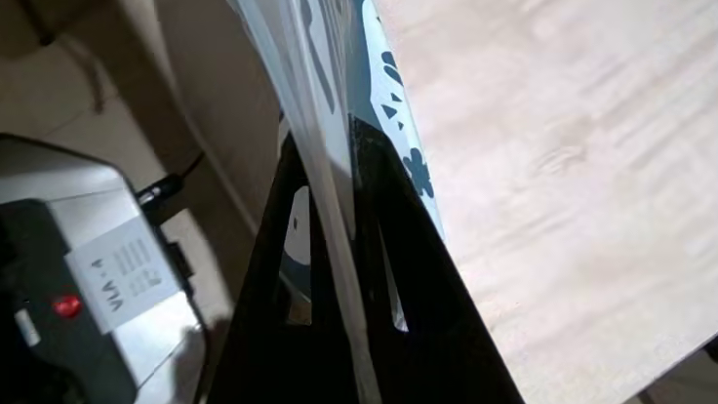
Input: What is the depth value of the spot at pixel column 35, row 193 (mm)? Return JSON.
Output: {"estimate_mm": 683}
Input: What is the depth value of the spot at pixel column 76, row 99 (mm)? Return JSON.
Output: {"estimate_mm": 934}
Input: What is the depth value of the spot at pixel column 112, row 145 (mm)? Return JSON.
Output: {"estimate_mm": 936}
